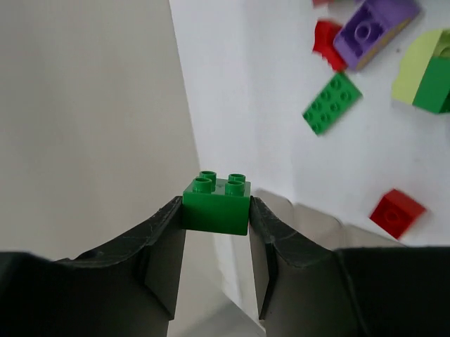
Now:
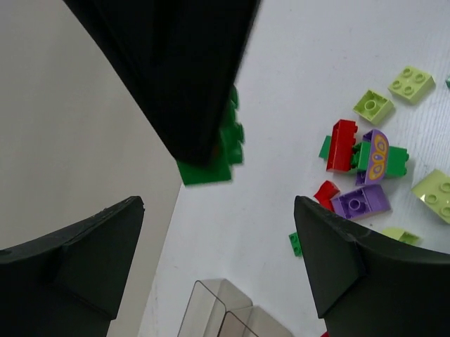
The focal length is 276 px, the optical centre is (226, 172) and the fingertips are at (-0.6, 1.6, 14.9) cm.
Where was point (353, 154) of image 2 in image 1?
out of view
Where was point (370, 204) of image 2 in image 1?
[386, 17]
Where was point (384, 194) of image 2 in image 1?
out of view
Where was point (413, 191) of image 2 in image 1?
out of view
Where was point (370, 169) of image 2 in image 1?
out of view
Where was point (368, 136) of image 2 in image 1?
out of view
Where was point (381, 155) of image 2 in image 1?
out of view
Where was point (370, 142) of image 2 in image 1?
out of view
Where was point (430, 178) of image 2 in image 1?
out of view
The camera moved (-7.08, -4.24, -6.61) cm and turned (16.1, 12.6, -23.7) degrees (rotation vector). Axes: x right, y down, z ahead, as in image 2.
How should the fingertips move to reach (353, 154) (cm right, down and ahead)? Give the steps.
Same point in image 1: out of view, so can't triangulate
Depth by eye: about 32.8 cm
Right of the camera = (x - centre x) * depth / focal length = (353 - 226) * 32.8 / 276 = 15.1 cm
Down from the camera = (y - centre y) * depth / focal length = (154 - 172) * 32.8 / 276 = -2.1 cm
Offset = (right, down, depth) - fingertips = (15.1, -2.1, 32.8) - (-0.6, 1.6, 14.9) = (15.7, -3.7, 17.9) cm
Would closing now pinch that exact spot? no
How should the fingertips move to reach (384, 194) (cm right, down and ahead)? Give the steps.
Same point in image 1: out of view, so can't triangulate
Depth by eye: about 32.0 cm
Right of the camera: about 18.5 cm
Down from the camera: about 2.6 cm
Offset = (right, down, depth) - fingertips = (18.5, 2.6, 32.0) - (-0.6, 1.6, 14.9) = (19.1, 1.0, 17.1) cm
Would closing now pinch that exact spot? no
